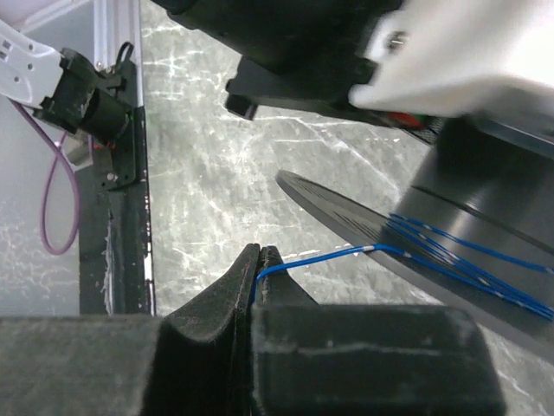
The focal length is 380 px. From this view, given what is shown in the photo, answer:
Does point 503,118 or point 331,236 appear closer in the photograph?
point 503,118

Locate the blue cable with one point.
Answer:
[318, 256]

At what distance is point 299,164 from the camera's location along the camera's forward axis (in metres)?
0.44

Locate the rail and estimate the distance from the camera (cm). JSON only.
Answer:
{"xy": [129, 251], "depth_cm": 49.8}

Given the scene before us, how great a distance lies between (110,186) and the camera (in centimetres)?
52.3

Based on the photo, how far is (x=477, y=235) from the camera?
146 mm

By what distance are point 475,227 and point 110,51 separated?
0.62 metres

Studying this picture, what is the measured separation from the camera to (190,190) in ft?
1.60

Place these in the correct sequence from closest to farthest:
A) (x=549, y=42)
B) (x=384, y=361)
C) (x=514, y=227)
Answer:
(x=384, y=361)
(x=549, y=42)
(x=514, y=227)

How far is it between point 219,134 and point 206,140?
2.0cm

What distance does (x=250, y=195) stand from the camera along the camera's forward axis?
17.92 inches

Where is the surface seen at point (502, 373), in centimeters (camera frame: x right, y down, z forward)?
(20.1, 14.8, 33.3)

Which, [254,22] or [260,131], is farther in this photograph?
[260,131]

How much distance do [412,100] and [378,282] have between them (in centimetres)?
32.5

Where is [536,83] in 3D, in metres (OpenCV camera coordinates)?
(0.040, -0.019, 0.058)

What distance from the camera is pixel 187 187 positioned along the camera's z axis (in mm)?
490

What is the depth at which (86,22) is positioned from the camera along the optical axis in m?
0.63

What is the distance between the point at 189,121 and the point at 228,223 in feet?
0.52

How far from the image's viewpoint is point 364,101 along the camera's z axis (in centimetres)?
9.7

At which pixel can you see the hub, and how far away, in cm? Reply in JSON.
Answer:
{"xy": [500, 234], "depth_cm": 14.3}
